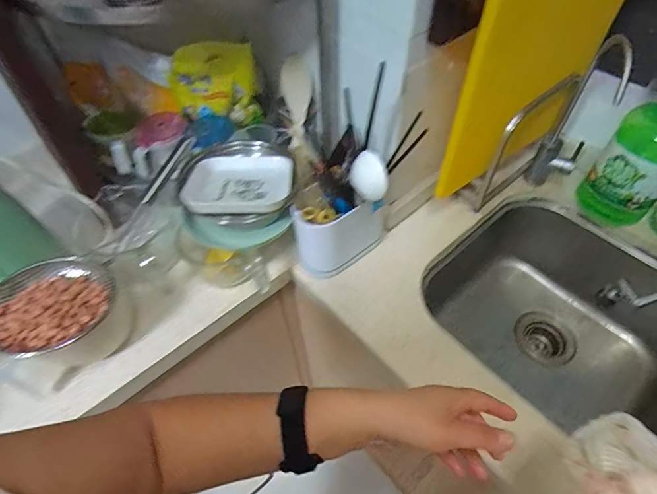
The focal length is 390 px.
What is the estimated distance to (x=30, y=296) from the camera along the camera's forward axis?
0.512 meters

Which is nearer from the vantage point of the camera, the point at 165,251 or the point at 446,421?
the point at 446,421

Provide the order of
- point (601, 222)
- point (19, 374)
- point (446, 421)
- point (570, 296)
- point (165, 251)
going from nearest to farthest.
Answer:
point (446, 421) → point (19, 374) → point (165, 251) → point (601, 222) → point (570, 296)

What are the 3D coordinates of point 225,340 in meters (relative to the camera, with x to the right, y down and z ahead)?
(-0.190, 0.173, 0.725)

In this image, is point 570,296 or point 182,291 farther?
point 570,296

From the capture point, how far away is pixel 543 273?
0.888m

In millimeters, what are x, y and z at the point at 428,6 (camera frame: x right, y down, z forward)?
(116, -279, 456)

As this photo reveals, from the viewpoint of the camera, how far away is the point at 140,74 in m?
0.669

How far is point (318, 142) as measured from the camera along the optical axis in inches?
27.06

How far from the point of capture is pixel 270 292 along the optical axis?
2.217ft

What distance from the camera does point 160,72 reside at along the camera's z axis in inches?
26.99

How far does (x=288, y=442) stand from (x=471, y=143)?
0.468 m

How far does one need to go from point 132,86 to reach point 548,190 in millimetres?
792

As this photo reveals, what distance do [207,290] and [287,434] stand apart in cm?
37.3

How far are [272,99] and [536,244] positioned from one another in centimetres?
68.1

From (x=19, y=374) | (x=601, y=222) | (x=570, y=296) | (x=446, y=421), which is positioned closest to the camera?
(x=446, y=421)

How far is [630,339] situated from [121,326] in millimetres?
916

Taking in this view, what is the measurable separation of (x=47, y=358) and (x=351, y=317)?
1.393 ft

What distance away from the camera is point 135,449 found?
0.284 meters

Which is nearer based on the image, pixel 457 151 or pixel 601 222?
pixel 457 151

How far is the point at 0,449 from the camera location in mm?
240

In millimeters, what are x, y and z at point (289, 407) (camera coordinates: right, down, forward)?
(-33, 136, 332)

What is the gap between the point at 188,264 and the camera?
25.71 inches
